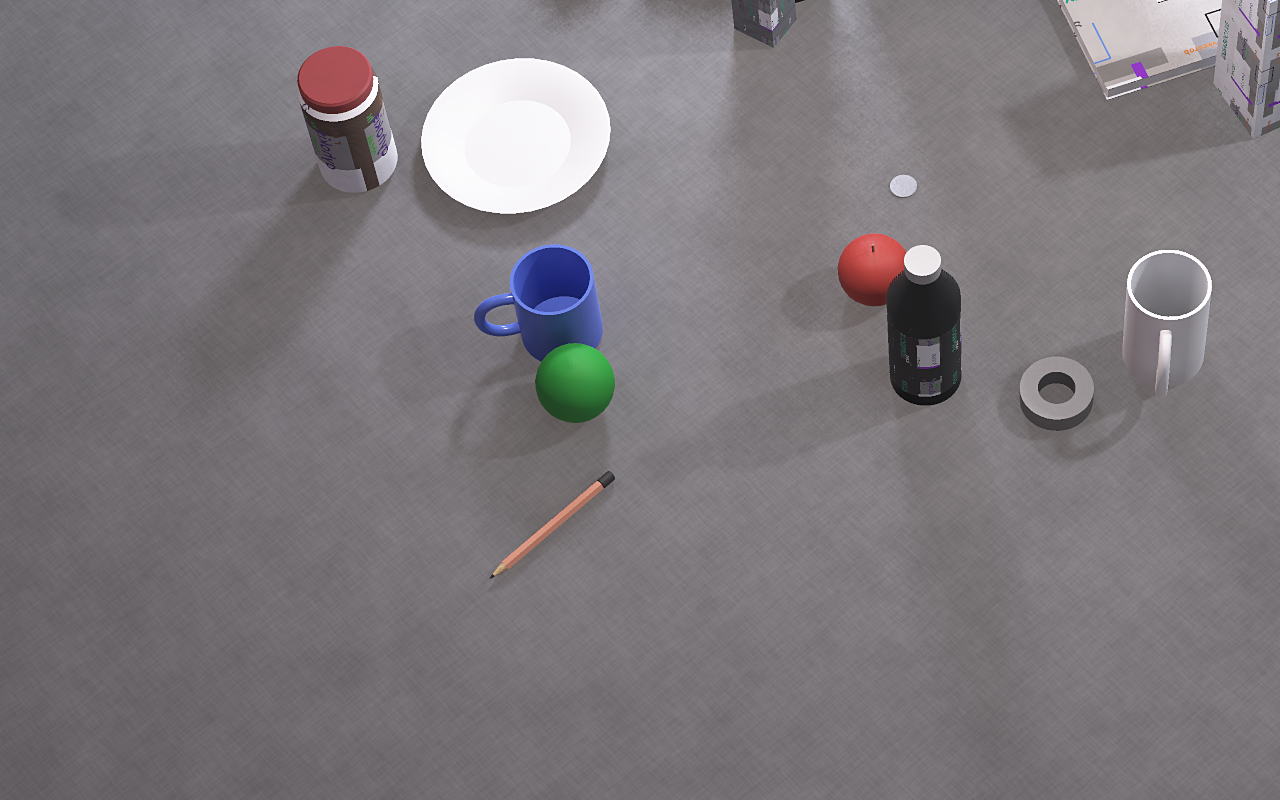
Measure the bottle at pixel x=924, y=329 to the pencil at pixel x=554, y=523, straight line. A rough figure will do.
about 0.4 m
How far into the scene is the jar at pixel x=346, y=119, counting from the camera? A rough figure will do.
about 2.8 m
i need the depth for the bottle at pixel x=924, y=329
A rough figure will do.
about 2.6 m
